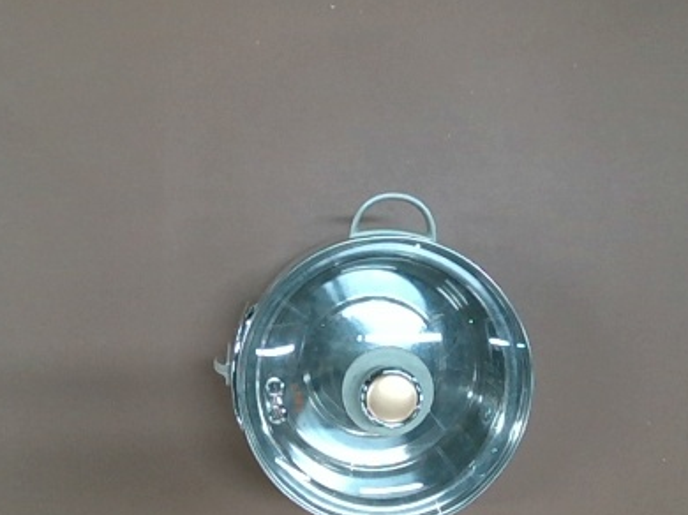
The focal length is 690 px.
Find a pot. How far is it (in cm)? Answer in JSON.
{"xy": [381, 392], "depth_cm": 50.3}
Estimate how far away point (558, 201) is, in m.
0.683
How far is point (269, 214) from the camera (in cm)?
67.0
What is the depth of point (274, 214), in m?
0.671
